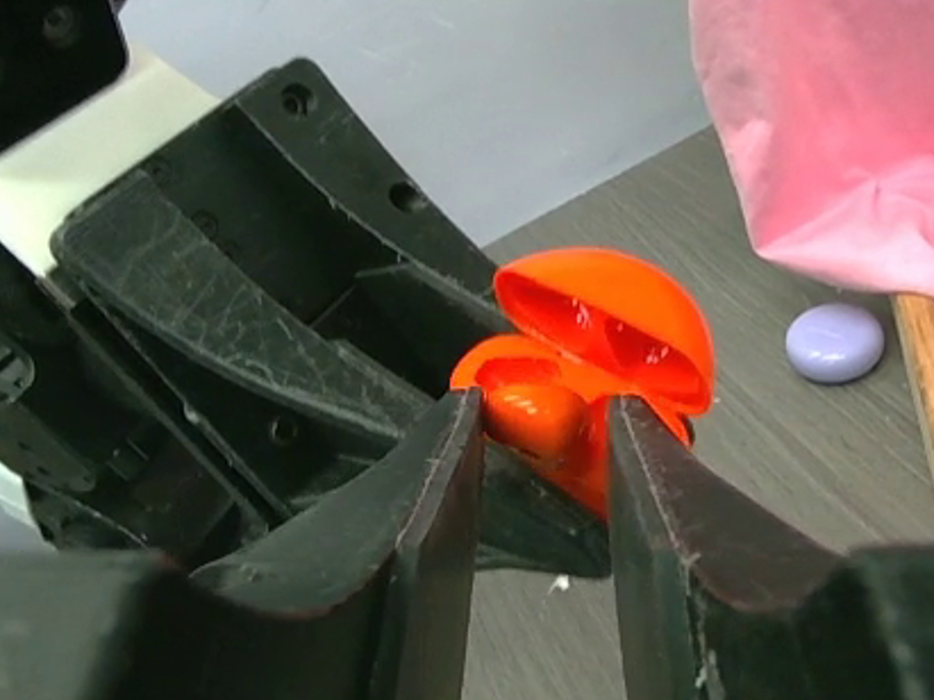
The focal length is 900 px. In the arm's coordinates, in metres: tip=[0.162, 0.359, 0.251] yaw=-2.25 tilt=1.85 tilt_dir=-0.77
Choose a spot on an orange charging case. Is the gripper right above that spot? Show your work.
Orange charging case: at (610, 328)
Going straight down, the gripper lands at: (542, 412)
Error right in the image ≈ 0.013 m
Error up in the image ≈ 0.016 m
Image right, in the arm's axes = (cos(yaw), sin(yaw)) = (cos(-2.25), sin(-2.25)) = (-0.628, -0.778)
Image up, in the arm's axes = (-sin(yaw), cos(yaw)) = (0.778, -0.628)
Move = error right · image right + error up · image up = 0.013 · (-0.628, -0.778) + 0.016 · (0.778, -0.628) = (0.004, -0.020) m
Goal = tip + move = (0.162, 0.359) + (0.004, -0.020) = (0.166, 0.339) m
Length of the move = √(0.004² + (-0.020)²) = 0.02040 m
Lined up (within 0.02 m)? 0.02040 ≥ 0.02, so no
